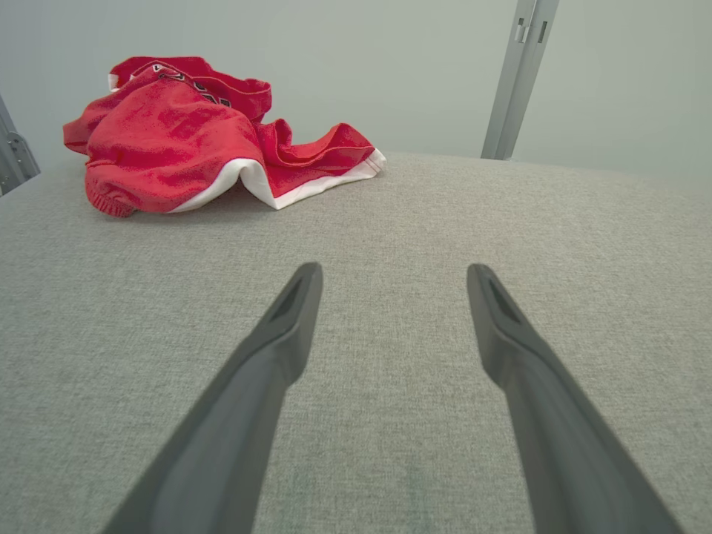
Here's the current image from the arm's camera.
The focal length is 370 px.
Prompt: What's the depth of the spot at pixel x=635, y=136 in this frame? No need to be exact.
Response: about 0.71 meters

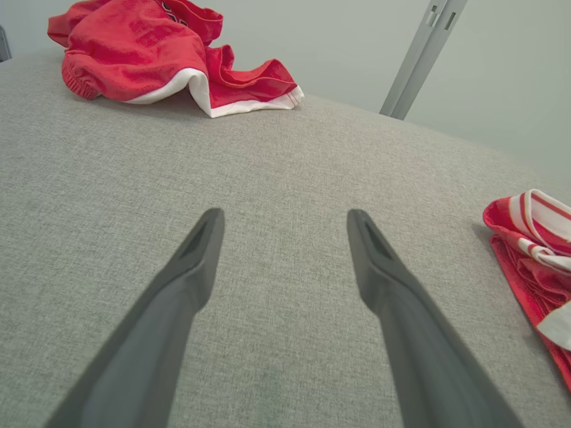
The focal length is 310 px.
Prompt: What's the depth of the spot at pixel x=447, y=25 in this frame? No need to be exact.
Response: about 0.65 meters

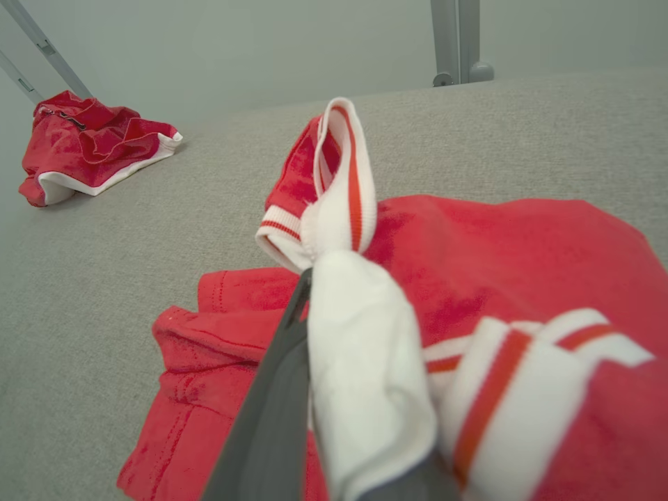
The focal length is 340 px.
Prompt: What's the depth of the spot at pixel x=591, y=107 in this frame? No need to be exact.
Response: about 0.26 meters

